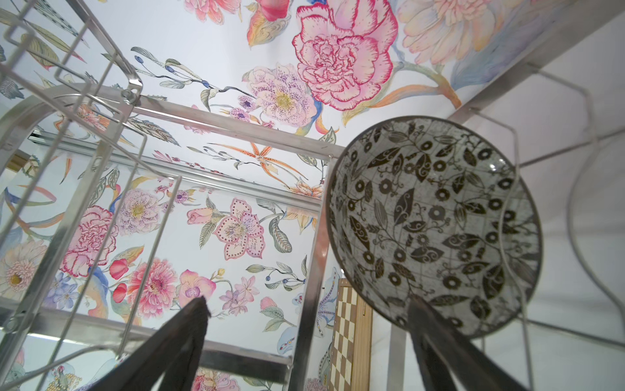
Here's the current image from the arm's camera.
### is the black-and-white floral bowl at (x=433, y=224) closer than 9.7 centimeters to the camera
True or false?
False.

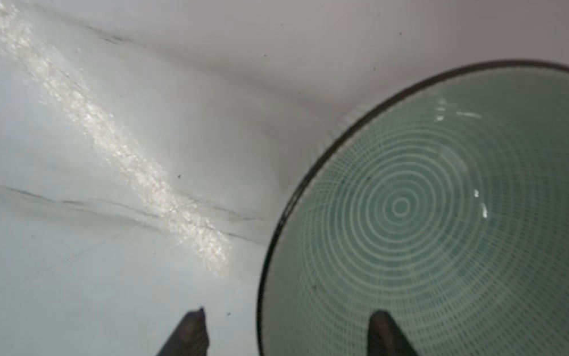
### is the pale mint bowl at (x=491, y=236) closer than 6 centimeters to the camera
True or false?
False.

